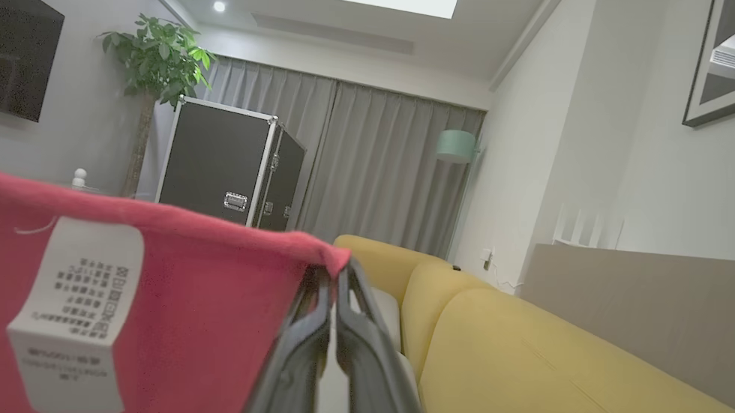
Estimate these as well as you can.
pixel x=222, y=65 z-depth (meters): 3.68
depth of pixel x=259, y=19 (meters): 3.52
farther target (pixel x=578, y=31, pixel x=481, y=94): pixel x=481, y=94
